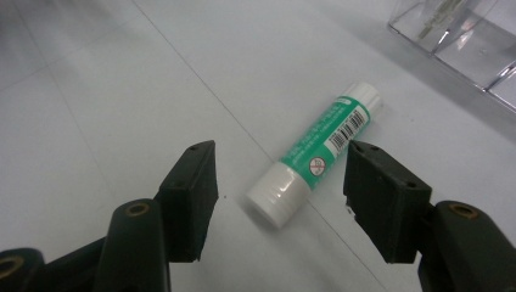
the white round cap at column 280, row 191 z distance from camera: 13.3 cm
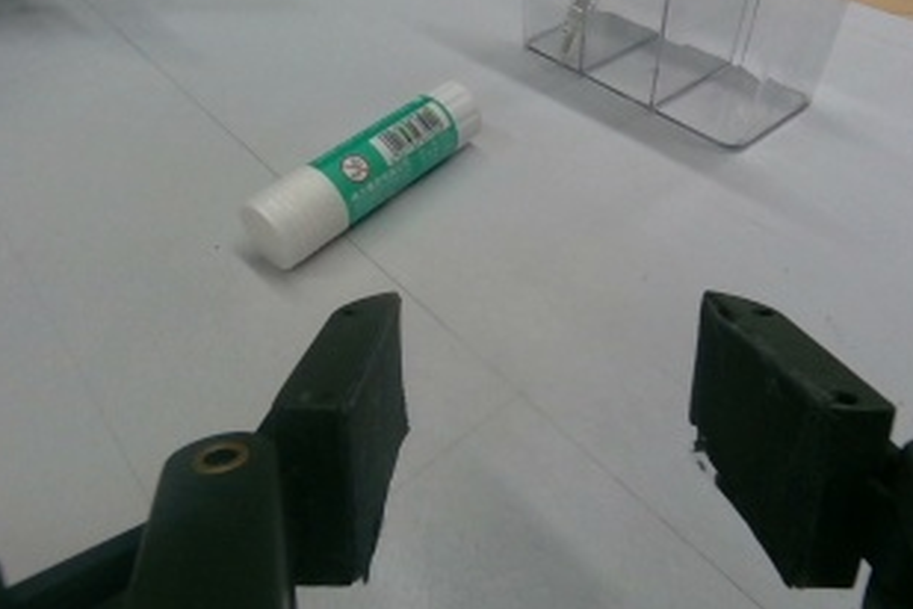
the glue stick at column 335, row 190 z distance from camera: 21.1 cm
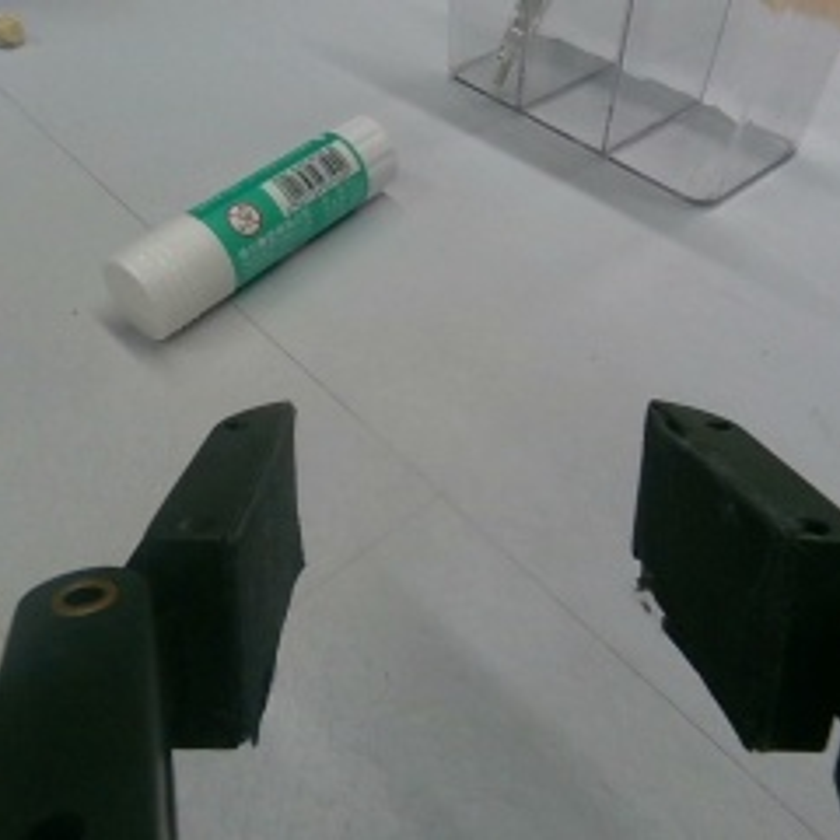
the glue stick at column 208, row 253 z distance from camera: 20.4 cm
